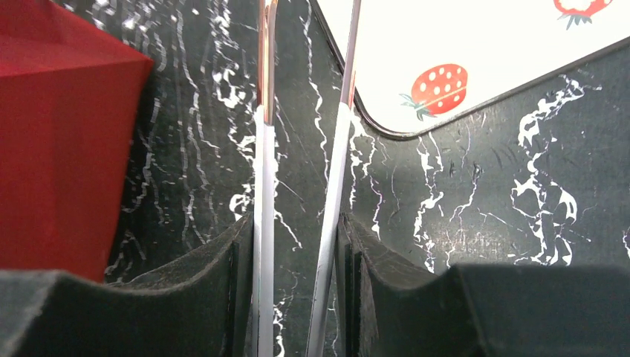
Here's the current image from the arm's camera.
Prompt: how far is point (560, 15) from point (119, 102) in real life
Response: Around 391 millimeters, point to point.

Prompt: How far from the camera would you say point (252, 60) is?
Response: The camera is 331 millimeters from point (252, 60).

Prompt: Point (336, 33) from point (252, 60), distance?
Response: Around 91 millimeters, point to point.

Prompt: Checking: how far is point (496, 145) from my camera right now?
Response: Estimated at 288 millimeters.

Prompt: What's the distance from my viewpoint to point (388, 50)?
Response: Looks like 298 millimeters.

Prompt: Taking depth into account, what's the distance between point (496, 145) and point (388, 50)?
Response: Approximately 130 millimeters.

